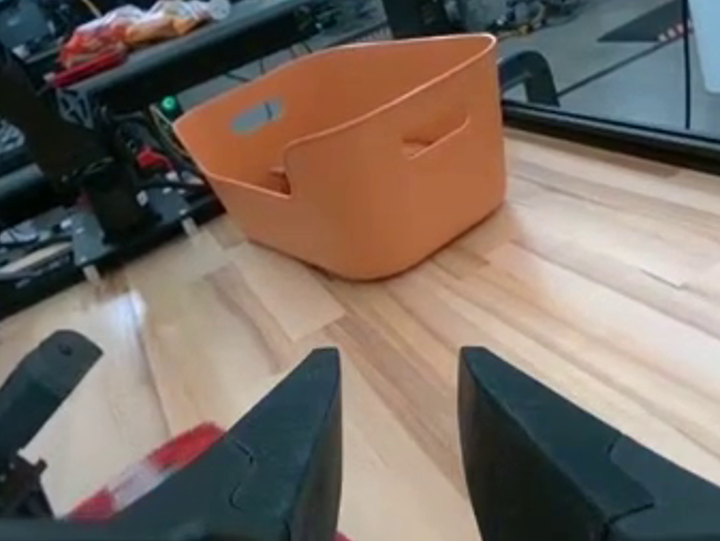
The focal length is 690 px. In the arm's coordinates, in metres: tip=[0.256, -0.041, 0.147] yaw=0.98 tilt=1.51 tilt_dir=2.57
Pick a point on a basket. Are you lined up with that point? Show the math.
Basket: at (342, 150)
Spot straight below the gripper: below the image
Error right in the image ~ -0.029 m
Error up in the image ~ 0.338 m
Image right, in the arm's axes = (cos(yaw), sin(yaw)) = (cos(0.98), sin(0.98)) = (0.557, 0.830)
Image up, in the arm's axes = (-sin(yaw), cos(yaw)) = (-0.830, 0.557)
Move = error right * image right + error up * image up = -0.029 * (0.557, 0.830) + 0.338 * (-0.830, 0.557) = (-0.297, 0.164) m
Target = tip + move = (0.256, -0.041) + (-0.297, 0.164) = (-0.041, 0.123) m
Length of the move = sqrt((-0.297)**2 + 0.164**2) = 0.339 m
Lined up (within 0.02 m)? 0.339 >= 0.02, so no
